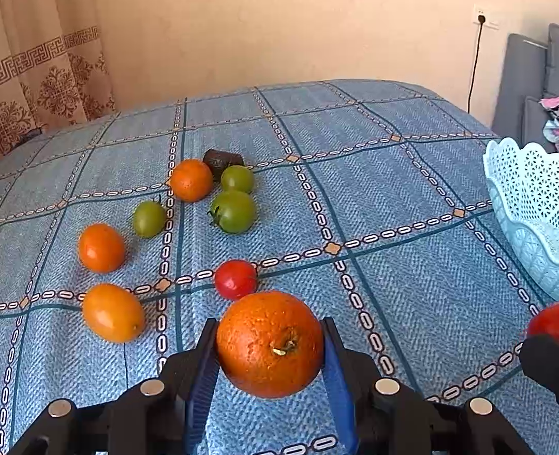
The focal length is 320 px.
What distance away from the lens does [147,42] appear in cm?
91.6

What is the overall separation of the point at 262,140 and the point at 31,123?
545mm

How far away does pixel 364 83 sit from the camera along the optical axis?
0.523 metres

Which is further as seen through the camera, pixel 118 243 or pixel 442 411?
pixel 118 243

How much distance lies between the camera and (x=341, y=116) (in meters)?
0.405

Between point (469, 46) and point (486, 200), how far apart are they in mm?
1284

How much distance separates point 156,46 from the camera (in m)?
0.936

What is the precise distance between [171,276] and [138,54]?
1061mm

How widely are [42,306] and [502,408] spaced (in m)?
0.325

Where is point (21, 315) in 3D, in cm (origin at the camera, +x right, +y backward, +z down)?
(-20.2, -18.1, 6.6)

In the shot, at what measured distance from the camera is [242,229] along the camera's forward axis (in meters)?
0.240

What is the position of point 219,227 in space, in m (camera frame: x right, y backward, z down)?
(-0.045, -0.240, 0.000)

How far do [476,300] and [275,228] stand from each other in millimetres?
163

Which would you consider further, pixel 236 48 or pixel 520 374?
pixel 236 48

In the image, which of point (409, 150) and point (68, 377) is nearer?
point (68, 377)

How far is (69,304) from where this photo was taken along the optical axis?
0.193 m

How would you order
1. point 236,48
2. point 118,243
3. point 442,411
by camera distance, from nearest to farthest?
point 442,411 → point 118,243 → point 236,48

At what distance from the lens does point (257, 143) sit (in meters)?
0.352

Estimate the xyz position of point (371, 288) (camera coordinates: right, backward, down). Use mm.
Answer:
(62, -206, 41)

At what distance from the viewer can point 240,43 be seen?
98.9 centimetres

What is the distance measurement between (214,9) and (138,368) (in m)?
1.116

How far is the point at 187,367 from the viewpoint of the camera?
84mm

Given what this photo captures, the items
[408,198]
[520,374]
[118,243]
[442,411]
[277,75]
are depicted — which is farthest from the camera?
[277,75]
